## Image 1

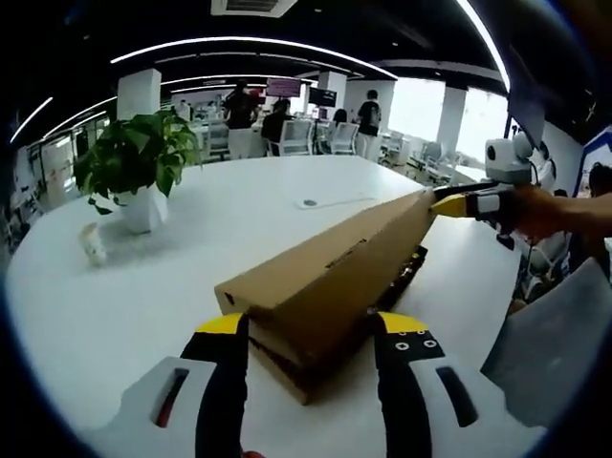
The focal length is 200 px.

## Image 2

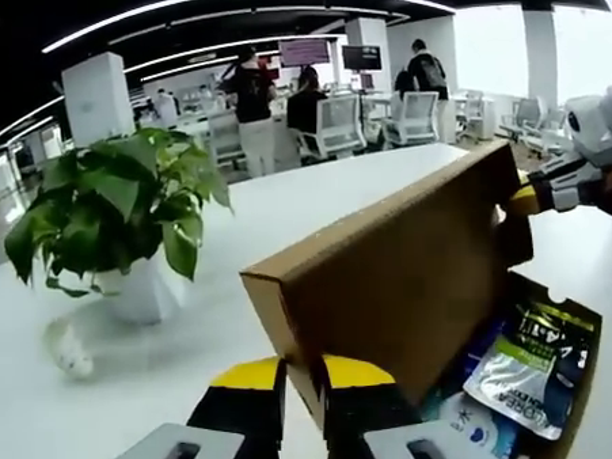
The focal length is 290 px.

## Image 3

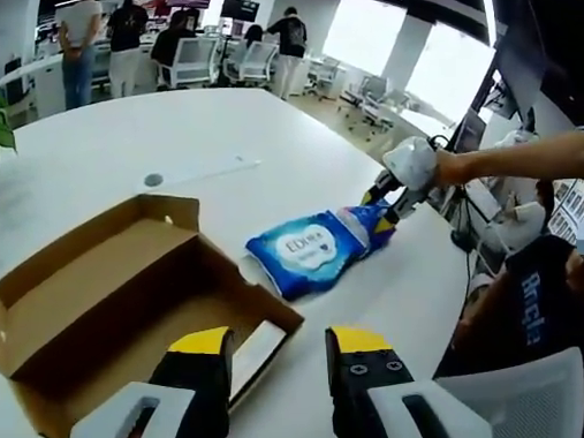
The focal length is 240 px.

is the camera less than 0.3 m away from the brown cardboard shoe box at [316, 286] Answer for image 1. yes
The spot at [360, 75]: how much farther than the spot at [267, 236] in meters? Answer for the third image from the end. 4.63 m
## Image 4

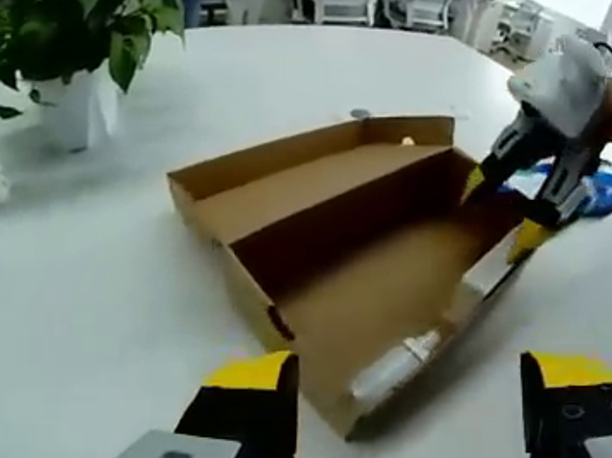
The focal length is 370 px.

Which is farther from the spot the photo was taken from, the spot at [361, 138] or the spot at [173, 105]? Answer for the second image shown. the spot at [173, 105]
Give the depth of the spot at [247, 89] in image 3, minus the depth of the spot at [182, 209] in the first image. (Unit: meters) 0.52 m
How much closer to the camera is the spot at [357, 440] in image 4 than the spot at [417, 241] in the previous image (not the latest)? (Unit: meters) 0.29 m
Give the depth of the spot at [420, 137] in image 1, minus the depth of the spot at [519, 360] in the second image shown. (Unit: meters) 4.23 m
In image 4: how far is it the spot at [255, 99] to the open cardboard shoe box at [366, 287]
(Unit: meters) 0.42 m
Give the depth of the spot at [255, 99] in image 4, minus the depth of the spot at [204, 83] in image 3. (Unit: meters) -1.64 m
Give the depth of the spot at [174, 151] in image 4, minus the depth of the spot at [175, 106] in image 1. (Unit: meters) -4.06 m
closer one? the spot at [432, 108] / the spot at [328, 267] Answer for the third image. the spot at [328, 267]
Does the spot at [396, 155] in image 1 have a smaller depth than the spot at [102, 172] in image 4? no
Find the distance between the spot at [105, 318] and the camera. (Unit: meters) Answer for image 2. 0.42 m
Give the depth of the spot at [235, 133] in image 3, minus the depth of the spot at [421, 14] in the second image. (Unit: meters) -3.99 m
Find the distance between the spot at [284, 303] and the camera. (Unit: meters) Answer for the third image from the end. 0.10 m
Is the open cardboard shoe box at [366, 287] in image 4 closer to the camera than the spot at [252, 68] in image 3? yes
